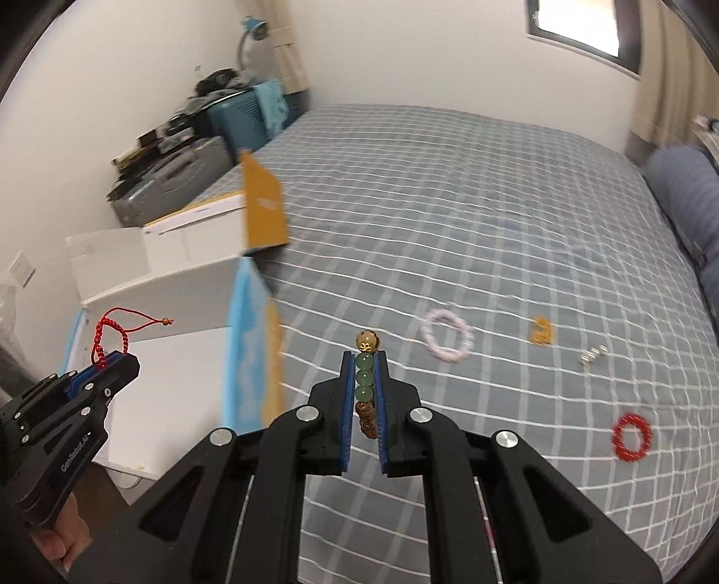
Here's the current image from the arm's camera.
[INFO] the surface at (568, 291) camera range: 36.0 cm
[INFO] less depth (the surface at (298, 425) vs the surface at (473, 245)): the surface at (298, 425)
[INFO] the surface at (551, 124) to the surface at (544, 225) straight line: 68.6 cm
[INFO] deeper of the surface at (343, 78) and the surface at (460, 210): the surface at (343, 78)
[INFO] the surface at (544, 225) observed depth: 48.5 cm
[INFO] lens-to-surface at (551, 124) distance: 75.6 cm
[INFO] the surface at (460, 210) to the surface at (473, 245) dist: 12.1 cm
